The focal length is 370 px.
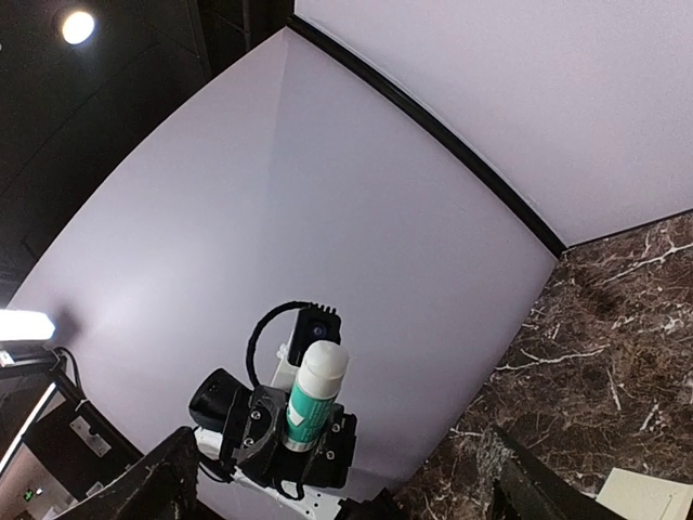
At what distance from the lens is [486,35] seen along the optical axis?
21.69 inches

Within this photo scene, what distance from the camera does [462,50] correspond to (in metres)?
0.618

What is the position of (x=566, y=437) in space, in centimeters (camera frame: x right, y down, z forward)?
(32.8, 25.0, 41.7)

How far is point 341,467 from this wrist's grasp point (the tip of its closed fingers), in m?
0.201

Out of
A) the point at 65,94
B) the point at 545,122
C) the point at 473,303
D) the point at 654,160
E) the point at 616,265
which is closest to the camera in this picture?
the point at 654,160

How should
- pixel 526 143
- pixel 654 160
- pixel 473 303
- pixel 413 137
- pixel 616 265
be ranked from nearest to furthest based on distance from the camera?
1. pixel 654 160
2. pixel 616 265
3. pixel 526 143
4. pixel 473 303
5. pixel 413 137

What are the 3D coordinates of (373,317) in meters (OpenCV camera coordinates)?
(0.076, 0.118, 0.759)

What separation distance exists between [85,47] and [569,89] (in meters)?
3.074

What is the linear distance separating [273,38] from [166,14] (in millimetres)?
2320

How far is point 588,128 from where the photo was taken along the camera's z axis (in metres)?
0.544

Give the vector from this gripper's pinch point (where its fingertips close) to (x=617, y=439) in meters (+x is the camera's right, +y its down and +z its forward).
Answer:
(0.352, 0.172, 0.241)

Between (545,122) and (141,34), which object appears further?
(141,34)

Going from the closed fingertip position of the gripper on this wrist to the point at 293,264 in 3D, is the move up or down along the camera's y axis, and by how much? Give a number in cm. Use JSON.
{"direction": "up", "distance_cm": 4.3}

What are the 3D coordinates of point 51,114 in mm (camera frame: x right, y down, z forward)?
(-2231, -1145, 2158)

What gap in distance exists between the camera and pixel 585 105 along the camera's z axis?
0.514 m

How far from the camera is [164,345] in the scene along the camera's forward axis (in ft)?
2.244

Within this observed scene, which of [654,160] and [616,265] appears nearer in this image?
[654,160]

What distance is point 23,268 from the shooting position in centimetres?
267.5

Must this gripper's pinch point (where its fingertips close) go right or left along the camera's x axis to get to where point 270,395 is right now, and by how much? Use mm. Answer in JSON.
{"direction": "left", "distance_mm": 49}

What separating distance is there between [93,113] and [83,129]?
16.4cm

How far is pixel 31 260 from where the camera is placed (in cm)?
274.7

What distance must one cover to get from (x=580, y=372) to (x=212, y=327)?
2.217ft

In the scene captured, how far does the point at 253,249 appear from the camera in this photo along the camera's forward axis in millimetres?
747

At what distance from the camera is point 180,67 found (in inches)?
113.03

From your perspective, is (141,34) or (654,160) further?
(141,34)

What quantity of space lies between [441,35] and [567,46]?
0.258 m

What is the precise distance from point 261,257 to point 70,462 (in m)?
0.673
